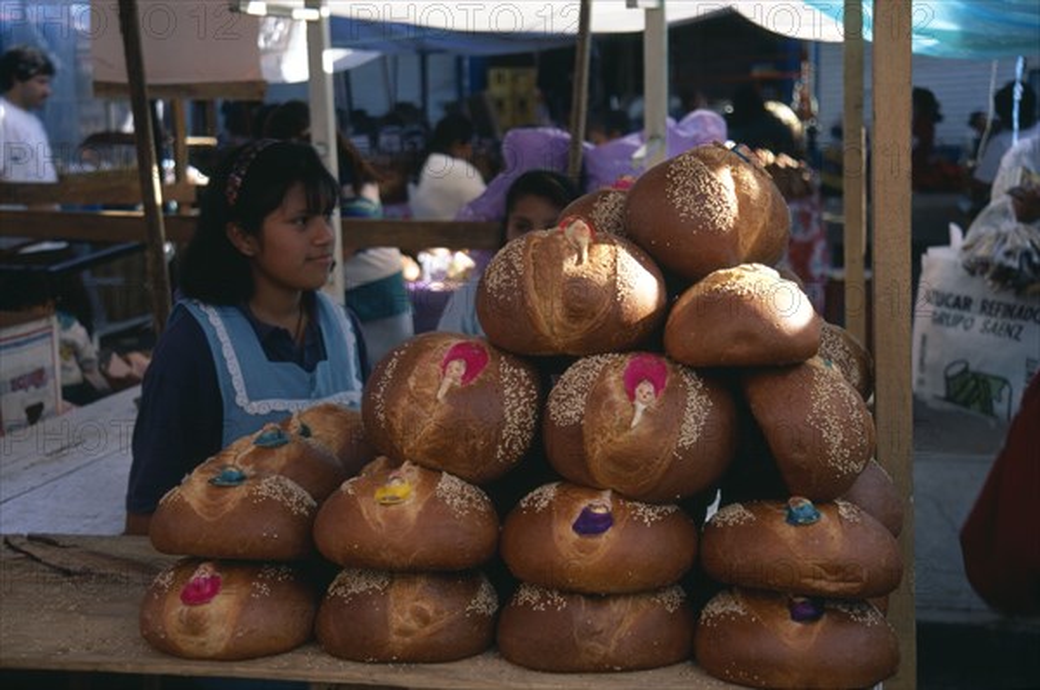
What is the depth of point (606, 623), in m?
1.766
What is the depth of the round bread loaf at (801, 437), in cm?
175.5
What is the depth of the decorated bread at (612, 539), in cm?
175.1
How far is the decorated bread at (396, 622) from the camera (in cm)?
180.1
